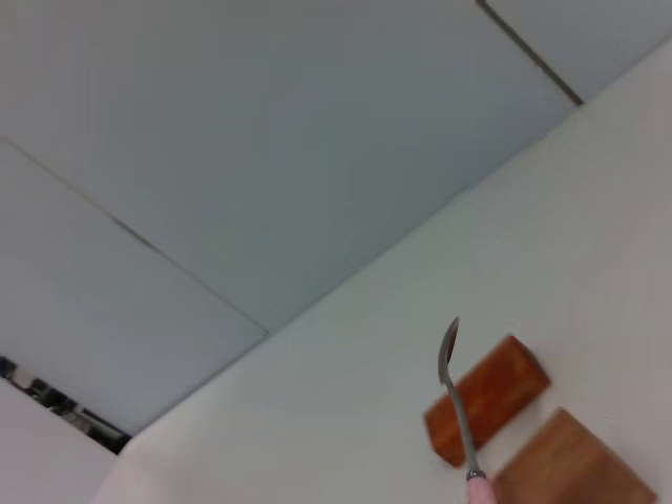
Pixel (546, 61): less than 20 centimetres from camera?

No

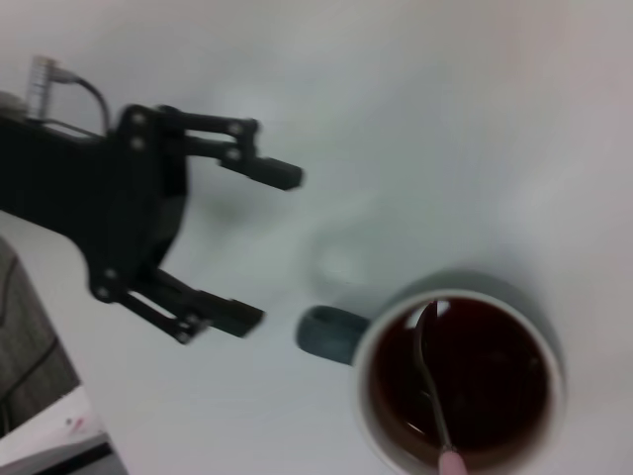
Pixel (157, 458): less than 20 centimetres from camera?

No

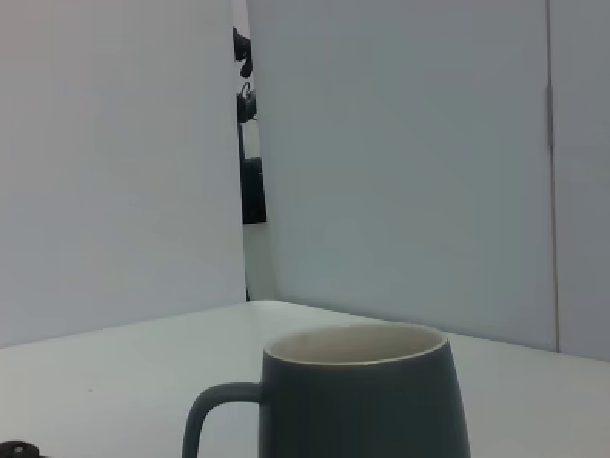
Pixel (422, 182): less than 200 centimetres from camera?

Yes

